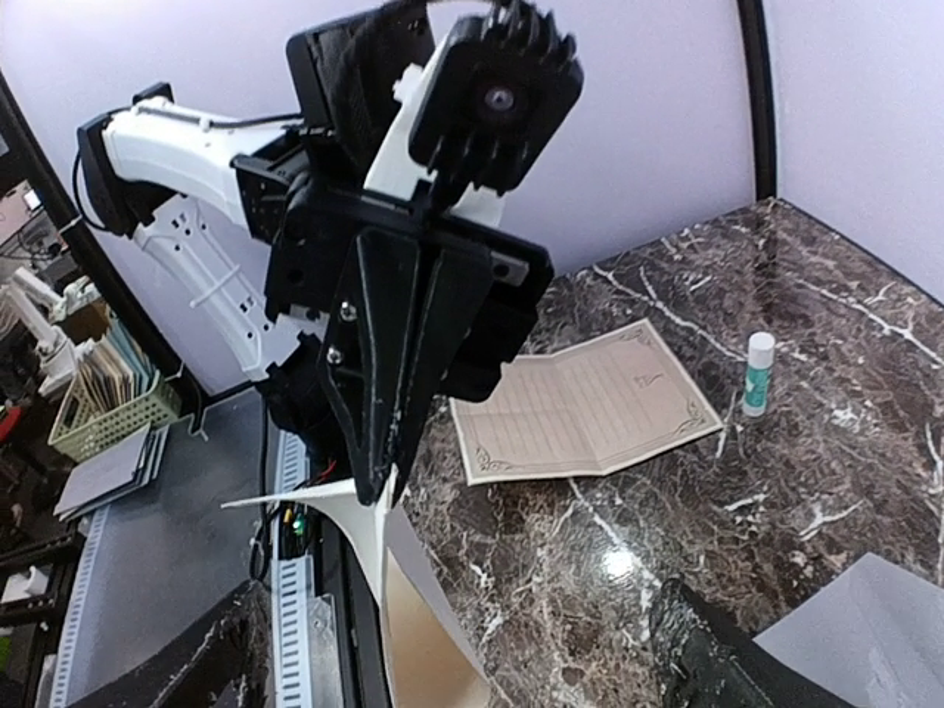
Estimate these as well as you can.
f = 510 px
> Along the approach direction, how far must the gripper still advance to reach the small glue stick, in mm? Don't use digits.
Two hundred ninety millimetres
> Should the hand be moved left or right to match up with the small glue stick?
Right
